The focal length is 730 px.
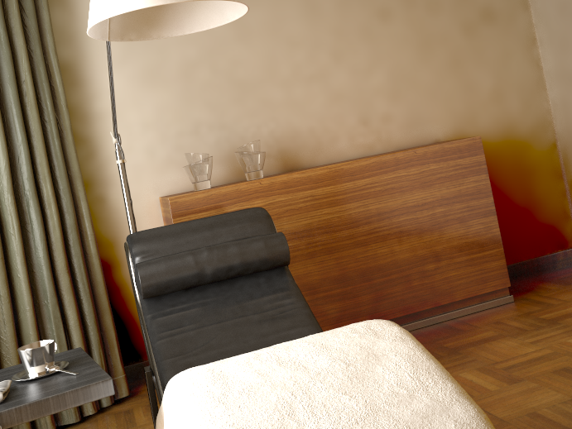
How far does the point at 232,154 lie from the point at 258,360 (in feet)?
7.33

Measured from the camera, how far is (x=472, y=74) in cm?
431

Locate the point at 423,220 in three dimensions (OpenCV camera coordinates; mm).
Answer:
(705, 28, 3762)

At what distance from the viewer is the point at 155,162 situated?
12.6ft

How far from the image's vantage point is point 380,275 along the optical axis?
146 inches

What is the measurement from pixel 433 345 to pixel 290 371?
6.02 ft

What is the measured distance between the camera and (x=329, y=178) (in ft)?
11.9

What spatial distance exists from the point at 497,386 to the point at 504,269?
1.22 meters

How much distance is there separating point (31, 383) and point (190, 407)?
0.57 m

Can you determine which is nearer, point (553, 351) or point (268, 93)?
point (553, 351)

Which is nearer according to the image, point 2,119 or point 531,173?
point 2,119

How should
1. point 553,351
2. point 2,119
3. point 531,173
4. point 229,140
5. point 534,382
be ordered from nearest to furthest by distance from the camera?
point 534,382
point 553,351
point 2,119
point 229,140
point 531,173

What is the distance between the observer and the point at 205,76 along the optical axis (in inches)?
153

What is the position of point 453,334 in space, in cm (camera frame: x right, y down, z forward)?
(80, 57, 356)

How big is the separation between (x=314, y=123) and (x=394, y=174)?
1.99 ft

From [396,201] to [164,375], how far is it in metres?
1.70

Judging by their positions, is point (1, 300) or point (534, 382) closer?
point (534, 382)

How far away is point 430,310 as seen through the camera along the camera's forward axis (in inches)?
150

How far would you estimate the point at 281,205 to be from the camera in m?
3.56

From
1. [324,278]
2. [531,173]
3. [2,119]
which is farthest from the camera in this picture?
[531,173]

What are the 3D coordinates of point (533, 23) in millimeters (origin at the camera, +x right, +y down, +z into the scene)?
(1550, -1189, 4424)

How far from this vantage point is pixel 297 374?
1.74 m

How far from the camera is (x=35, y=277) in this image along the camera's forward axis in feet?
10.8
